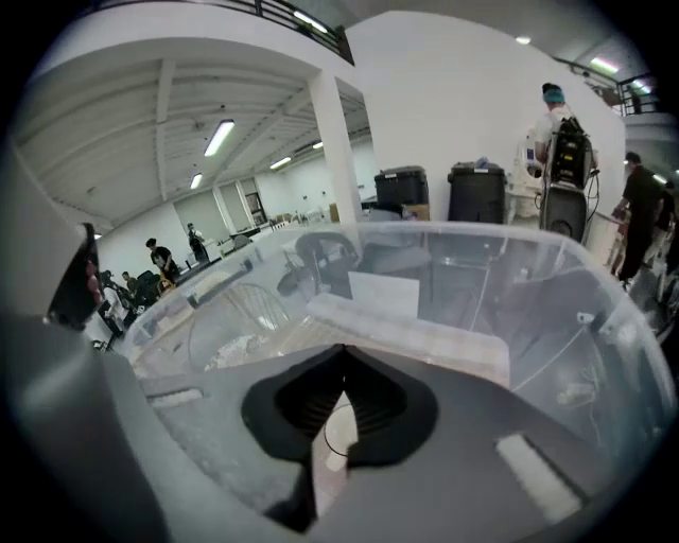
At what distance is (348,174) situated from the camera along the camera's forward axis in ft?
5.545

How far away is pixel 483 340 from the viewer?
0.305 meters

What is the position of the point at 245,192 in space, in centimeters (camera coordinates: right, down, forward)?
(-360.0, -273.6, 499.8)

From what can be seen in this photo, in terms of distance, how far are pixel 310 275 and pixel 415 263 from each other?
302 millimetres

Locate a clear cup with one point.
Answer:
(336, 433)

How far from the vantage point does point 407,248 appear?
0.264 meters

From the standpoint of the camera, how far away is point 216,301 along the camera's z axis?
308 millimetres

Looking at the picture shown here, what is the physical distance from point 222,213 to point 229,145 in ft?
8.927

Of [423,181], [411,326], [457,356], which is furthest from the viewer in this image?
[423,181]

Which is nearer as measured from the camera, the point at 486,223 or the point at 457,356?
the point at 457,356

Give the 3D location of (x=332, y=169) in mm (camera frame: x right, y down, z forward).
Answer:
(-139, -1150, 1701)

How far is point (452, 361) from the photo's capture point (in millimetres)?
299

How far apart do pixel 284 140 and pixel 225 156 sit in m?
1.608

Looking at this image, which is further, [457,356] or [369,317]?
[369,317]

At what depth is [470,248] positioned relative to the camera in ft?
0.675

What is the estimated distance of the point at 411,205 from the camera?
1.633 meters

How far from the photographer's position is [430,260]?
0.823 ft

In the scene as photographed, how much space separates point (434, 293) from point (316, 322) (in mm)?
372
